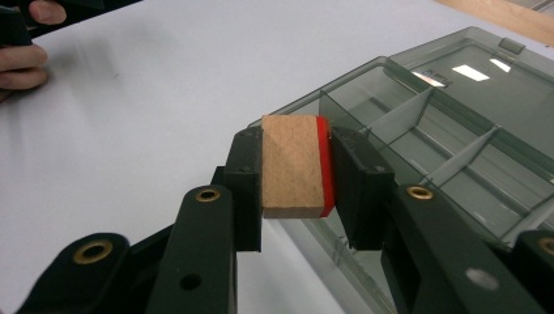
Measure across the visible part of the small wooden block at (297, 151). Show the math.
Physical span: about 3.4 cm
Edges: (297, 115), (297, 217)
Span in the image = 217 - 115 = 102 px
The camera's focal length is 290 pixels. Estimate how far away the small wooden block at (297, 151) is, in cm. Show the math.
Depth = focal length * physical span / span in the image = 290 * 3.4 / 102 = 9.7 cm
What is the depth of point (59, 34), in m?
0.37
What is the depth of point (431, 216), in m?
0.06
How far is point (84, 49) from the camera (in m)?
0.34
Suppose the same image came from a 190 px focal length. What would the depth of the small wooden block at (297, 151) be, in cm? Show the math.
Depth = focal length * physical span / span in the image = 190 * 3.4 / 102 = 6.3 cm
